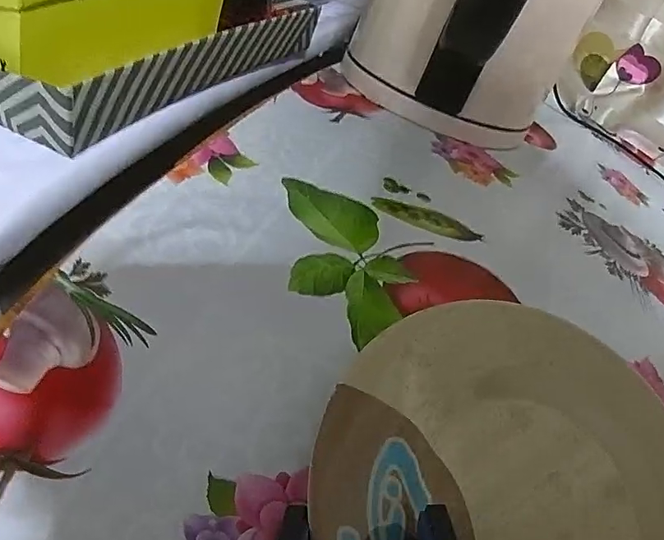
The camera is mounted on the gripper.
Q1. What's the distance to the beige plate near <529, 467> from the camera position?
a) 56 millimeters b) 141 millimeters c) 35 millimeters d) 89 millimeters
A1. b

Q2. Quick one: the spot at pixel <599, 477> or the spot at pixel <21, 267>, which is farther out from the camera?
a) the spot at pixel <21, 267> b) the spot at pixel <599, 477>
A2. a

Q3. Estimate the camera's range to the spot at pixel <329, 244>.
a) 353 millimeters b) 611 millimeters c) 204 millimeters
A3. c

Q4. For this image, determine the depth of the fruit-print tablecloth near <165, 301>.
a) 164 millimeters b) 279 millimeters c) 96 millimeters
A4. a

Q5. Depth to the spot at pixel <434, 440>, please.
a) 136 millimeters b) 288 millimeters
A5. a

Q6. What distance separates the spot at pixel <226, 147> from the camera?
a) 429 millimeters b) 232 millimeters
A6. b

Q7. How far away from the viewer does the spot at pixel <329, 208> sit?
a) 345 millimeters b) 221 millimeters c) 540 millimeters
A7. b

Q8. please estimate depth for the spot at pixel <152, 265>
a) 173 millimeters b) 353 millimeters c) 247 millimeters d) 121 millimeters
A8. a

